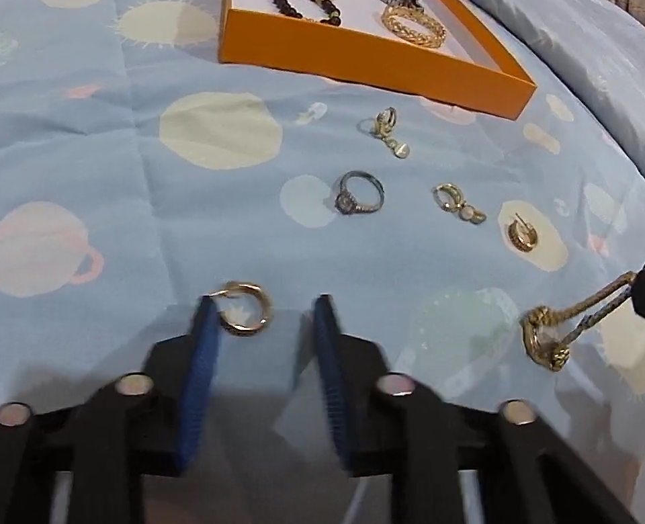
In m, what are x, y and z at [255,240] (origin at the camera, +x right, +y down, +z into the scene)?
(-0.024, -0.008, 0.147)

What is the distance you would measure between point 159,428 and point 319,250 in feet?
0.311

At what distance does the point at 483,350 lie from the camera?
0.499 ft

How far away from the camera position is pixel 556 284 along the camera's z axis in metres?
0.185

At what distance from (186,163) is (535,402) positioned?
173 mm

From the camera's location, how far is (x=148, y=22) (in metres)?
0.200

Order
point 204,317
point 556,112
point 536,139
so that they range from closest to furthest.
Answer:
point 204,317
point 536,139
point 556,112

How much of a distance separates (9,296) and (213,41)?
176mm

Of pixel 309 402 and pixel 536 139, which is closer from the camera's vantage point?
pixel 309 402

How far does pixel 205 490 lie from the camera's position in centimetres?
10.0

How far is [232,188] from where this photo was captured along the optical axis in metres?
0.156

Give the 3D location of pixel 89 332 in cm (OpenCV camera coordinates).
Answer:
(-7.0, 2.4, 11.1)

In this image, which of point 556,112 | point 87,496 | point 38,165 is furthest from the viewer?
point 556,112

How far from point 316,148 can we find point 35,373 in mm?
145

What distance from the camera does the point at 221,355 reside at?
0.122 metres

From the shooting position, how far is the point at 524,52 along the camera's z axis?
0.370 m

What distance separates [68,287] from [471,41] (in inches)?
13.23

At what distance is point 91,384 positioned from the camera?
0.339ft

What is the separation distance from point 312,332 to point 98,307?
7.0 cm

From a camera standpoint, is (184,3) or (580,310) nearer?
(580,310)

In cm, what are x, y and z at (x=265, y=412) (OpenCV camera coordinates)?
(-1.6, 4.6, 11.8)

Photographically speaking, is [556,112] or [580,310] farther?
[556,112]

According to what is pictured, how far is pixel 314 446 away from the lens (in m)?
0.116
